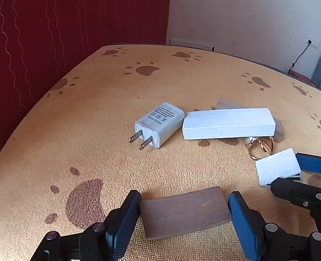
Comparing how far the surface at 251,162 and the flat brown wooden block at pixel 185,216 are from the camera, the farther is the surface at 251,162.
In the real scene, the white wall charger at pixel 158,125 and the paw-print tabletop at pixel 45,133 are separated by 13.9 centimetres, point to point.
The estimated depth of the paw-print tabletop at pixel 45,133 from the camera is 17.1 centimetres.
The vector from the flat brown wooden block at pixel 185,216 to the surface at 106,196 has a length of 6.3 centimetres.
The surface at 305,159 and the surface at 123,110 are 21.6 centimetres apart.
